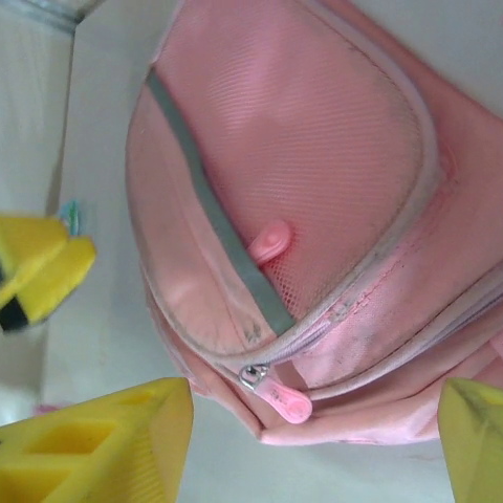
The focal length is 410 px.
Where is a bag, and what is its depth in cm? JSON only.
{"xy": [355, 240], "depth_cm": 14.5}
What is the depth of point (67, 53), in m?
0.712
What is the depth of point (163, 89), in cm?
25.5
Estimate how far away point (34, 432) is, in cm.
6.7
